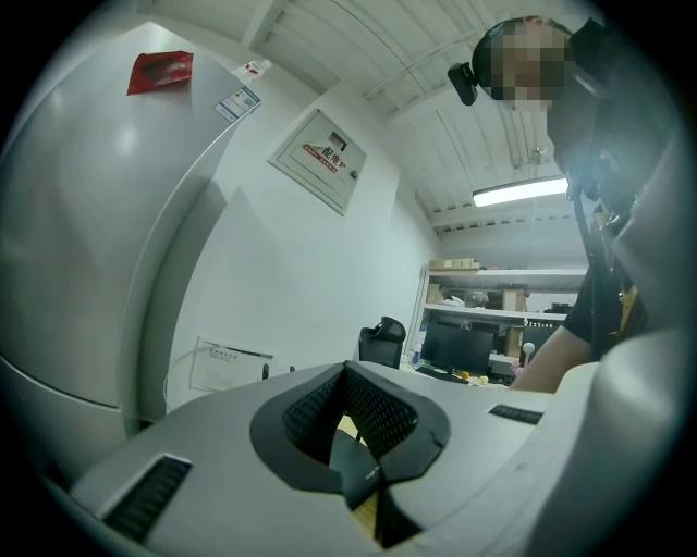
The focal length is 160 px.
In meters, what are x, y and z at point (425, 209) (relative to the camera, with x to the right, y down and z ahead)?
(1.140, -1.026, 2.173)

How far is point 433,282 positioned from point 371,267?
1.376 metres

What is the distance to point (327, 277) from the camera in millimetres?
821

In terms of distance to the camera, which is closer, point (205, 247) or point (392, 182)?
point (205, 247)

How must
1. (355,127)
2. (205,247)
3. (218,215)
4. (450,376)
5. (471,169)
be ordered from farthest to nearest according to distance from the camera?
(471,169) > (450,376) > (355,127) > (218,215) > (205,247)

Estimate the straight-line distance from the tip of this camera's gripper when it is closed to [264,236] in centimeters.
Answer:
65.6

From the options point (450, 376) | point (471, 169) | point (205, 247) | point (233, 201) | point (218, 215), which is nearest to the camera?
point (205, 247)

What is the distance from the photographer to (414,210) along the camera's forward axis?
1923 millimetres

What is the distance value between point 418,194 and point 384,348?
204.5cm

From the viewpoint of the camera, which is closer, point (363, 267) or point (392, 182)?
point (363, 267)

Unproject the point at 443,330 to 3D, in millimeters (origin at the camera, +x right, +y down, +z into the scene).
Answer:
(900, 479, 1373)

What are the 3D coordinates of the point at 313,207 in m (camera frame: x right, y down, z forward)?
(-0.168, -0.353, 0.758)

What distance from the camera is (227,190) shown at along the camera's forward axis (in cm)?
65.3

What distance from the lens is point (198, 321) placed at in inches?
18.17

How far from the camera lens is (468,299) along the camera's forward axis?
196.3 cm

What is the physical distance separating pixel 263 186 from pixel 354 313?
2.627 feet

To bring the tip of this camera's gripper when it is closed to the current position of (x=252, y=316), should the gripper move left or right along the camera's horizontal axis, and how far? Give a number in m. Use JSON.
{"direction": "left", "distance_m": 0.386}

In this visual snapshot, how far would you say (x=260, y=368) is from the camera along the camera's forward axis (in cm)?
59.0

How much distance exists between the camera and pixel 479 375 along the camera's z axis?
1.099 meters

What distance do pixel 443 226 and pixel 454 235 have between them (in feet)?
0.771

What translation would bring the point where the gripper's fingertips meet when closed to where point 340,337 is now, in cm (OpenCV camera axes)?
(-4.8, 27.4, 77.3)

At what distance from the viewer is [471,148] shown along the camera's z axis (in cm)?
116.5

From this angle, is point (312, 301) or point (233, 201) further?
point (312, 301)

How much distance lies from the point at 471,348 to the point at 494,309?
1.010 m

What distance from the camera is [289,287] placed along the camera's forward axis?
2.275 ft

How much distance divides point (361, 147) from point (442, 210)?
1.789 meters

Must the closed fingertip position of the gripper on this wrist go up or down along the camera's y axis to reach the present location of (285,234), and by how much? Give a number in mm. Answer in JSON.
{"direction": "up", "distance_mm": 249}
